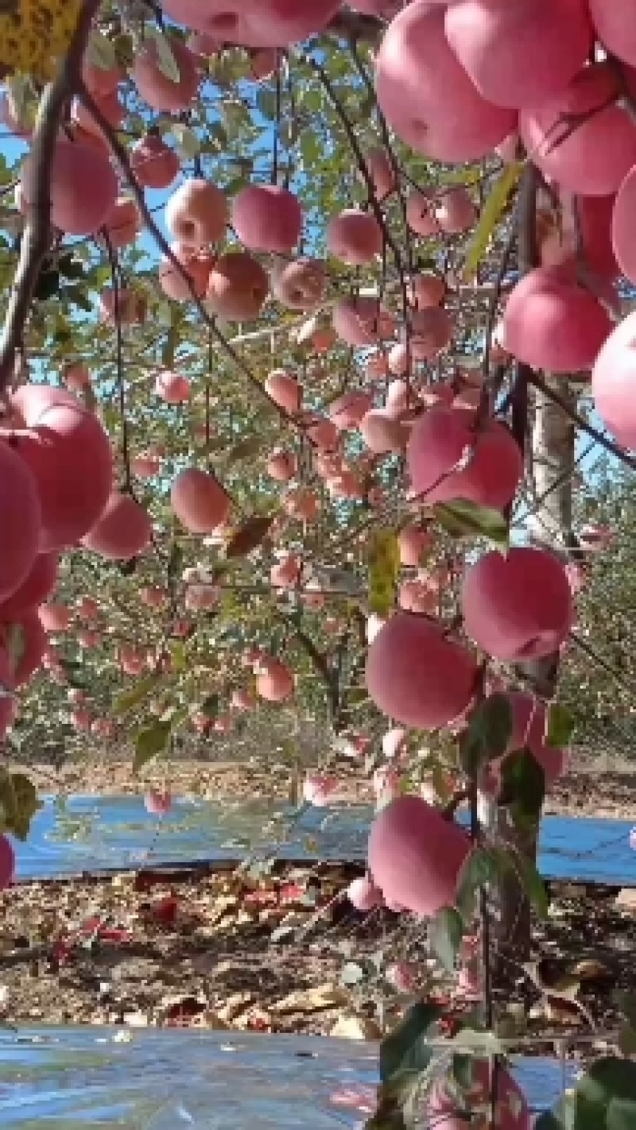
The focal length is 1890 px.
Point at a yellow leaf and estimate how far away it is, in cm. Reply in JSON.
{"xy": [491, 216], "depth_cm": 116.6}
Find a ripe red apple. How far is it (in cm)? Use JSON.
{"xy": [62, 461], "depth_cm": 101.7}
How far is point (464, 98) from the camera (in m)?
0.965
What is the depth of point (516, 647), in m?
1.280
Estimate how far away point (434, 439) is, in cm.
134.0
